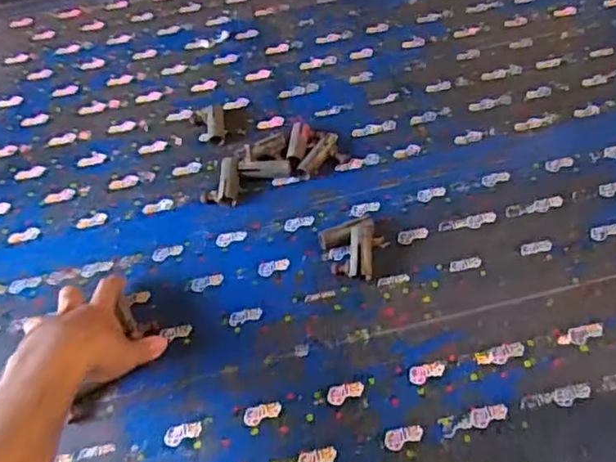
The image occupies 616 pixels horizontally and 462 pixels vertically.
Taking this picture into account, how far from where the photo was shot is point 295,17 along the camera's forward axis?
938 mm

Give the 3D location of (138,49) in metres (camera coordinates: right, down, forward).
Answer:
(-0.259, -0.278, 0.920)

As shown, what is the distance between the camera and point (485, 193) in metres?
0.684

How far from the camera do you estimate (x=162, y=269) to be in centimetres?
65.7

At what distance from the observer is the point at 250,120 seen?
79.8cm

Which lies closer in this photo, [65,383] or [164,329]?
[65,383]

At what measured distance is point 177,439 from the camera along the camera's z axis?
1.759 ft

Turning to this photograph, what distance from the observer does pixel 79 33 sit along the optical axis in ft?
3.171

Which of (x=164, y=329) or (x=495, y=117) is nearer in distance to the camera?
(x=164, y=329)

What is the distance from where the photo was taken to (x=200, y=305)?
624mm

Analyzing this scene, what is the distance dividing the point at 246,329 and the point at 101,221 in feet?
0.776

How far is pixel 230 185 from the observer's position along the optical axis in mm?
693

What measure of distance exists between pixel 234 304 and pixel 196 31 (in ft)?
1.670

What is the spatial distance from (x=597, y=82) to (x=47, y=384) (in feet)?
2.425

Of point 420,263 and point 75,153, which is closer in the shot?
point 420,263

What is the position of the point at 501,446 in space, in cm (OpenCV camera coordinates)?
(16.1, 18.0, 50.8)

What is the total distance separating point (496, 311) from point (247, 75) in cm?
48.3

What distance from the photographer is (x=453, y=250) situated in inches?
25.09

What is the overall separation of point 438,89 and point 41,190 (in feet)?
1.730

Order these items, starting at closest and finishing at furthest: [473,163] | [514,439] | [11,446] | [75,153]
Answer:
[11,446]
[514,439]
[473,163]
[75,153]

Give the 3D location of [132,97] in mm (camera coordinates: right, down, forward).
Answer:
(-247, -187, 846)

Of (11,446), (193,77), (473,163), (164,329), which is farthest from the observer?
(193,77)

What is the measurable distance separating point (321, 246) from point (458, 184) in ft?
0.589
